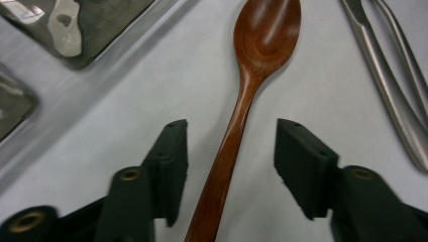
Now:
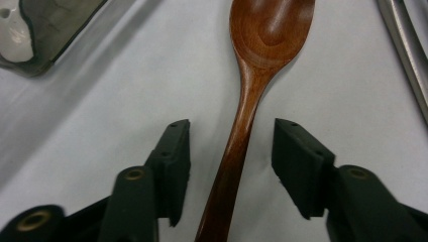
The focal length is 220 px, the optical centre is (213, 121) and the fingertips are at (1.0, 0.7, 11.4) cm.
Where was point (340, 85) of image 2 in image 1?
[322, 89]
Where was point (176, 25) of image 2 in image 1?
[191, 36]
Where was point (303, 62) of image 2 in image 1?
[291, 69]
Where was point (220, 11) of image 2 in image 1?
[227, 27]
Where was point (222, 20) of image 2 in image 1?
[228, 34]
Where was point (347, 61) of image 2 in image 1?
[328, 70]
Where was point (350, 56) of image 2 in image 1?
[330, 67]
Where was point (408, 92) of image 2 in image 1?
[378, 98]
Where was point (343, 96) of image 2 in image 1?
[325, 98]
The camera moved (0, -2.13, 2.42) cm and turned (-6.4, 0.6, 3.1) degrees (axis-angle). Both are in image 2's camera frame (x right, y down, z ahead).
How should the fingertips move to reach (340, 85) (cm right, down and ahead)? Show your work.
Same point in image 1: (322, 89)
Lens distortion: small
Corrected for the turn = (322, 89) rotated by (6.4, -0.6, -3.1) degrees = (319, 58)
Disparity in y = 58 - 85 = -27 px
Pixels from centre = 58 - 121 = -63 px
Depth = (focal length × move down - pixels from centre × move ahead) / disparity = (220 × (-2.13) - (-63) × 2.42) / (-27) = (-468.6 - (-152.46)) / (-27) = -316.14 / (-27) = 11.7 cm
Right of the camera = (x - centre x) × depth / focal length = (340 - 213) × 11.7 / 220 = 6.8 cm
Down from the camera = (y - centre y) × depth / focal length = (85 - 121) × 11.7 / 220 = -1.9 cm
Offset = (right, down, depth) - fingertips = (6.8, -1.9, 11.7) - (1.0, 0.7, 11.4) = (5.8, -2.6, 0.3) cm
Between the fingers? no
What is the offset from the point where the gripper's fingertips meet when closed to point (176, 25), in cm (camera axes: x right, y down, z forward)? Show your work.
Same point in image 1: (191, 36)
Lens distortion: small
Corrected for the turn = (191, 36) rotated by (6.4, -0.6, -3.1) degrees = (182, 8)
Disparity in y = 8 - 25 = -17 px
Pixels from centre = 8 - 121 = -113 px
Depth = (focal length × move down - pixels from centre × move ahead) / disparity = (220 × (-2.13) - (-113) × 2.42) / (-17) = (-468.6 - (-273.46)) / (-17) = -195.14 / (-17) = 11.5 cm
Right of the camera = (x - centre x) × depth / focal length = (176 - 213) × 11.5 / 220 = -1.9 cm
Down from the camera = (y - centre y) × depth / focal length = (25 - 121) × 11.5 / 220 = -5.0 cm
Offset = (right, down, depth) - fingertips = (-1.9, -5.0, 11.5) - (1.0, 0.7, 11.4) = (-2.9, -5.7, 0.1) cm
Between the fingers? no
